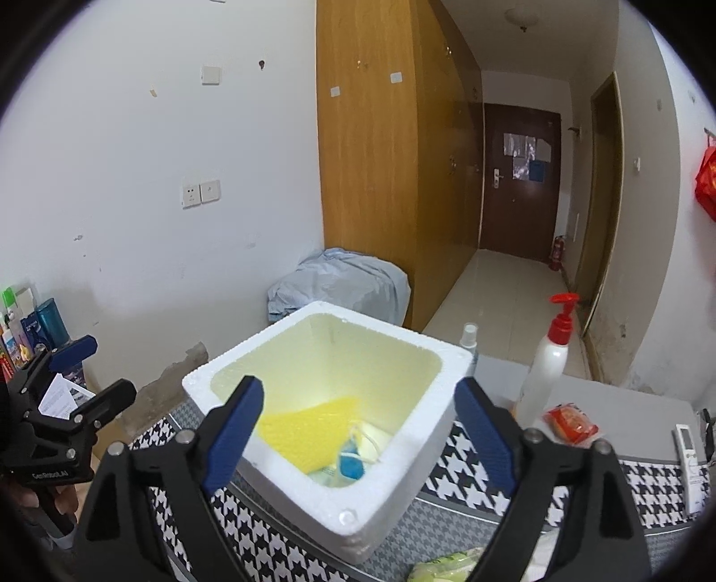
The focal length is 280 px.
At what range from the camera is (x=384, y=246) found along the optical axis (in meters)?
1.445

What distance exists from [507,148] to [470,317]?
2435 millimetres

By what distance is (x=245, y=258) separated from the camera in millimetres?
1187

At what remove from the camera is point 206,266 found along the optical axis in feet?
3.336

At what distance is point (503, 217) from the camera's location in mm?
3128

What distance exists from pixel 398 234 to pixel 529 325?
1316mm

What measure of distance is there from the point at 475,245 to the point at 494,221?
1.543 ft

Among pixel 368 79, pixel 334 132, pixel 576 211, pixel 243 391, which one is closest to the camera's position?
pixel 243 391

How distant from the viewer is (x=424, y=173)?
1245 millimetres

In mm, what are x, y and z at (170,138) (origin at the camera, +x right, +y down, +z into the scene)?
(-697, -618, 696)

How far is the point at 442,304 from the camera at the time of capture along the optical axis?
2.167 metres

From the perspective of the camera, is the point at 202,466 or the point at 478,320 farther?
the point at 478,320

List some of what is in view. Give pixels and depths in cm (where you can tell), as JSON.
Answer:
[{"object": "yellow foam-mesh sleeve", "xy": [304, 432]}, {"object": "white foam box", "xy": [403, 484], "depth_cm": 13.4}]

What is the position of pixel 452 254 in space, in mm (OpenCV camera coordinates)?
(770, -409, 2147)

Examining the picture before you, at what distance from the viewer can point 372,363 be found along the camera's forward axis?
27.2cm

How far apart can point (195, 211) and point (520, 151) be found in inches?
139.56

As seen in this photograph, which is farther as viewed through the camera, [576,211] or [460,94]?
[576,211]

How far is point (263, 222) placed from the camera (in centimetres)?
122.1
